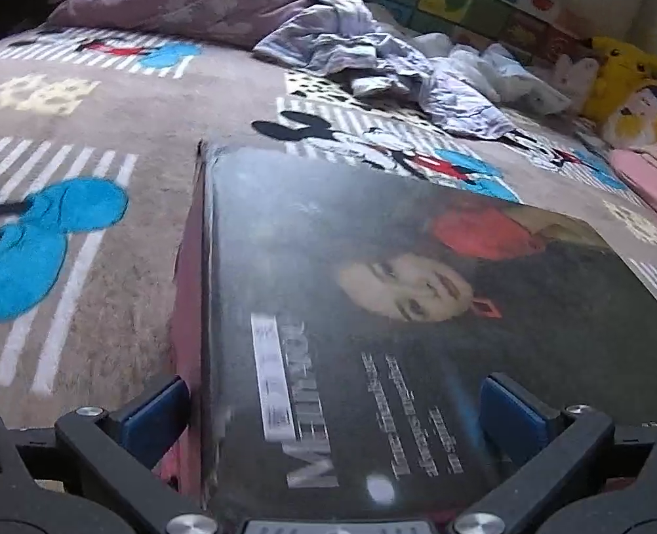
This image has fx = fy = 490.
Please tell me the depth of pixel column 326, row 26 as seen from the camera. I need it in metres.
0.959
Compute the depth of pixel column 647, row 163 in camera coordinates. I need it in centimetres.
99.9
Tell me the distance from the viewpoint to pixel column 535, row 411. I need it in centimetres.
10.7
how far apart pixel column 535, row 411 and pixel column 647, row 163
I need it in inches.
46.8
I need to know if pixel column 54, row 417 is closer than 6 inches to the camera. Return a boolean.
False
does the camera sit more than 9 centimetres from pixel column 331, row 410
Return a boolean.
True
